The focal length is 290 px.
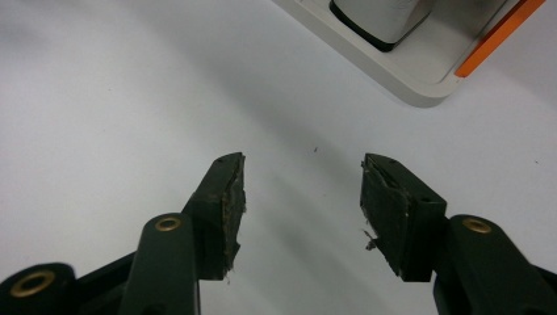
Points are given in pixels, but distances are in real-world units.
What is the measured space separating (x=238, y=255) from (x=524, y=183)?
0.172 meters

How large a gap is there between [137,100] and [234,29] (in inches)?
2.96

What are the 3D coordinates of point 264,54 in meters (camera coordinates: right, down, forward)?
(-0.008, -0.065, 0.179)

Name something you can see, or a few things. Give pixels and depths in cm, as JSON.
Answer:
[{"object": "orange post", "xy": [498, 33], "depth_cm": 15.6}]

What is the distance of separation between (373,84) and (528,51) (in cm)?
12.5

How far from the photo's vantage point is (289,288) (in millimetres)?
137

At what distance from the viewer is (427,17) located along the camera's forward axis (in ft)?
0.631

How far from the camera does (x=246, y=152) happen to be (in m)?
0.157

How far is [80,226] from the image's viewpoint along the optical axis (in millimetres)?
137

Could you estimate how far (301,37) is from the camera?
0.186 metres

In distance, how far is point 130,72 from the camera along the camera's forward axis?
0.166m

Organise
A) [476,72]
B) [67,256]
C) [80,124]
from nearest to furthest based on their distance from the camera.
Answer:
[67,256] → [80,124] → [476,72]

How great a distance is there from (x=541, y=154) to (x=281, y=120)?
16.4 cm

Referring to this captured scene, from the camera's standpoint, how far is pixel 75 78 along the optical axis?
161 millimetres

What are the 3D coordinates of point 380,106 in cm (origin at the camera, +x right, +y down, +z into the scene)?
(6.3, -3.1, 17.5)

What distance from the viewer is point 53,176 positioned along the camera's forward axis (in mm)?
143

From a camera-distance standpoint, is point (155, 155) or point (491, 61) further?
point (491, 61)

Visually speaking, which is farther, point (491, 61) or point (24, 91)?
point (491, 61)
